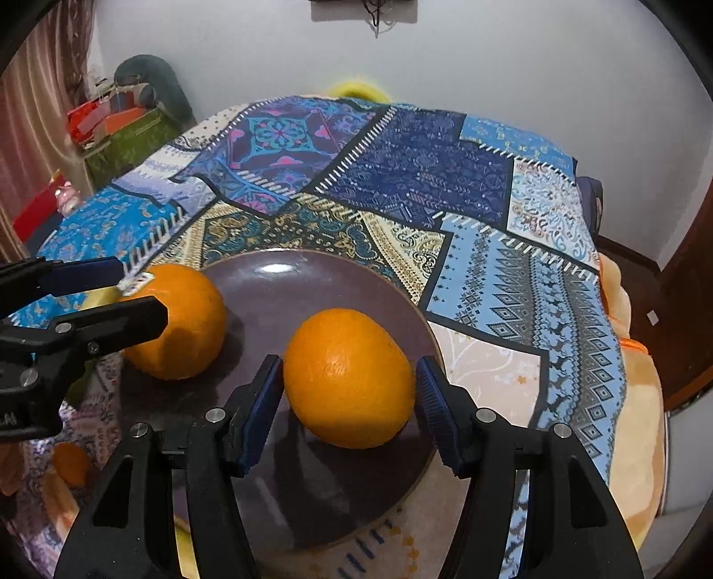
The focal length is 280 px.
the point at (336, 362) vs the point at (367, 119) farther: The point at (367, 119)
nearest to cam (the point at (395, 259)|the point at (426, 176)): The point at (395, 259)
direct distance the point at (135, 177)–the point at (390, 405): 44.7 cm
